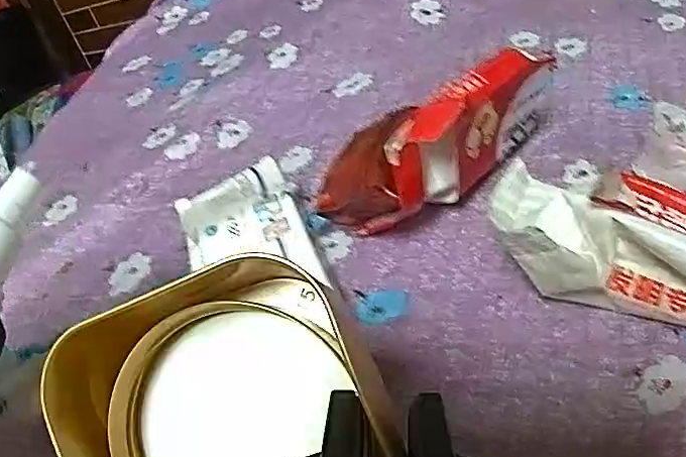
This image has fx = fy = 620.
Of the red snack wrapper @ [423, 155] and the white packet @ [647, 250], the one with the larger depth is the red snack wrapper.
